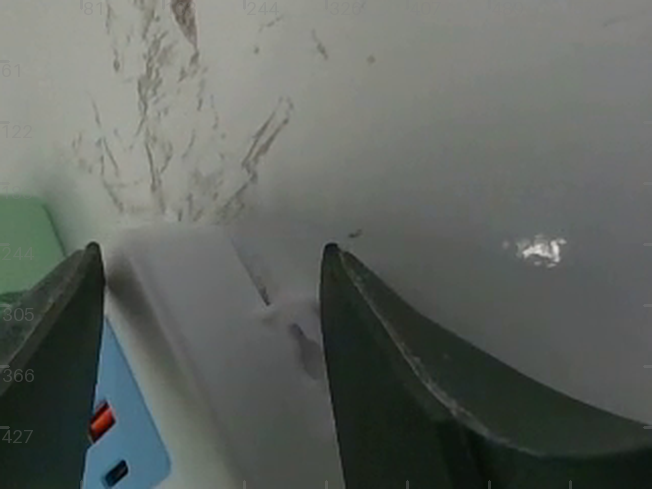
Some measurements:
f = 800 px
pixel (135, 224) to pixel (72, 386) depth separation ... 76 mm.
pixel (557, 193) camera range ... 131 mm.
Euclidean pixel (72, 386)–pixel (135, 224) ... 81 mm.
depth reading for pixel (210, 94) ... 174 mm.
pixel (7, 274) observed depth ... 193 mm.
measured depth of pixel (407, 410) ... 88 mm.
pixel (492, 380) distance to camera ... 91 mm.
